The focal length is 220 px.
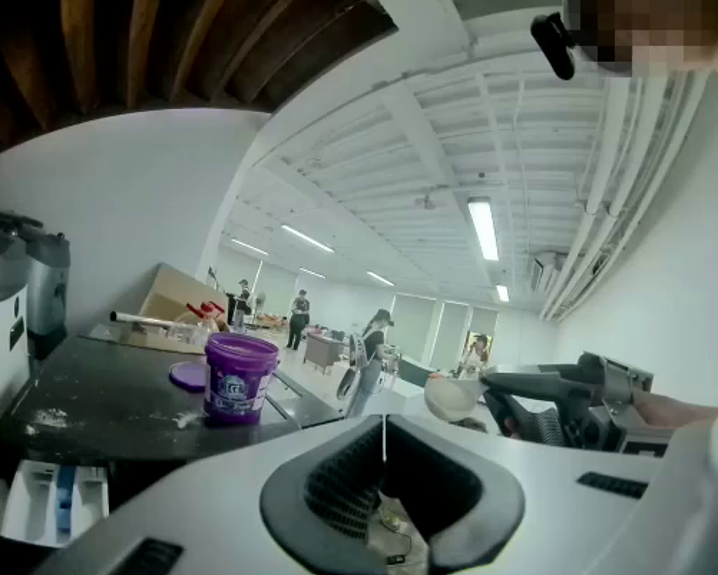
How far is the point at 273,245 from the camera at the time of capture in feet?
16.722

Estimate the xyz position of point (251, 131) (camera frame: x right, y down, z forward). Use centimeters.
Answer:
(-89.5, -129.0, 153.3)

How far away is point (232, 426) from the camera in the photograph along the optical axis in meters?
0.372

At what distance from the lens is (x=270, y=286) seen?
5483mm

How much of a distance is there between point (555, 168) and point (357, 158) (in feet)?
5.720

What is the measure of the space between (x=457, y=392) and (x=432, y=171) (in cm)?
183.1

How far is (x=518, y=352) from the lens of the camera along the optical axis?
12.144 feet

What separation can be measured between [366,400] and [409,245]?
2.700m

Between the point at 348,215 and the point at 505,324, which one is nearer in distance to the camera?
the point at 348,215

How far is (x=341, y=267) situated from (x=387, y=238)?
190.6 centimetres

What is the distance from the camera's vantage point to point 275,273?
555.1 cm

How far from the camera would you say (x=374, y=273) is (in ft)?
17.095

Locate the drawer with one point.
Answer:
(53, 501)

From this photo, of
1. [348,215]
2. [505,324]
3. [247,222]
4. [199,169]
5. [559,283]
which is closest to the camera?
[199,169]

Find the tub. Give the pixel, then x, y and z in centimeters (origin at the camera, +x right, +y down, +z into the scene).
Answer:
(240, 376), at (-24.3, 17.3, 39.1)

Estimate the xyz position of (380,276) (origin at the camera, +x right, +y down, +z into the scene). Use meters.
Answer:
(0.505, -0.278, 5.136)

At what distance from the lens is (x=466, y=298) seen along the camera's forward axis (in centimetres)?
452.1

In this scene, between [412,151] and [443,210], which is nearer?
[412,151]

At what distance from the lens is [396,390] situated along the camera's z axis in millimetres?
2702
